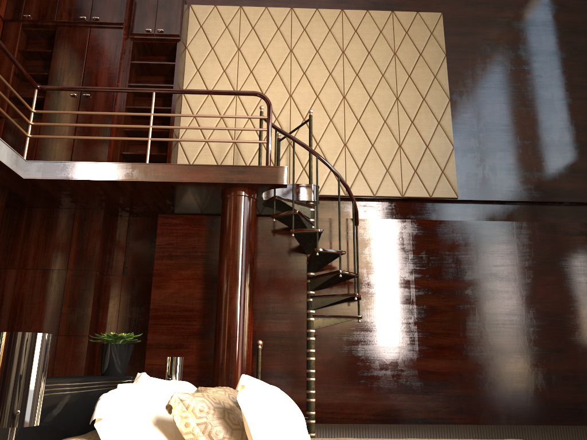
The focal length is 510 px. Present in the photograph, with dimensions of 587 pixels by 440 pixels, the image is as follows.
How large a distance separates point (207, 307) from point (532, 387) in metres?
2.88

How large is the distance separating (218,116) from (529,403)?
364cm

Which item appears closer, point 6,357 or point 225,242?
point 6,357

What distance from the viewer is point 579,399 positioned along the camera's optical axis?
434 cm

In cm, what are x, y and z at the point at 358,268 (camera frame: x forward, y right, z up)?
(458, 59, -44)

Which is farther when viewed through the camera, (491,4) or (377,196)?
(491,4)

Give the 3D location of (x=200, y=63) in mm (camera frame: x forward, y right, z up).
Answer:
(5787, -1054, 1778)

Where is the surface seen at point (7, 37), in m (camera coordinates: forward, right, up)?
(5.26, -2.96, 1.89)

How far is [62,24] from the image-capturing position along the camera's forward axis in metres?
5.34

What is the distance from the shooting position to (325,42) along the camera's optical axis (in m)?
5.92

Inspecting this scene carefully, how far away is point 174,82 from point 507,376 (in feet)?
14.2

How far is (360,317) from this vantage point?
4.44m

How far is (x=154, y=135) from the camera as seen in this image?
538cm

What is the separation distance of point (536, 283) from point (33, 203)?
4.75 meters

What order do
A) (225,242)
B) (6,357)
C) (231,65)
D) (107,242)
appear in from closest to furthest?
1. (6,357)
2. (225,242)
3. (107,242)
4. (231,65)

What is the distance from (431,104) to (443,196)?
110 cm

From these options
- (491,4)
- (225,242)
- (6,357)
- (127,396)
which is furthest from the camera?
(491,4)

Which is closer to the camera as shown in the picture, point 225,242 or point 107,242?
point 225,242

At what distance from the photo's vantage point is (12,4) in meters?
5.36

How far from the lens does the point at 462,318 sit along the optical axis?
4498mm

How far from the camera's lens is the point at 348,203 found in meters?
5.47

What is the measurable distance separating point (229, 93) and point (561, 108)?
3857 mm

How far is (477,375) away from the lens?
4363mm
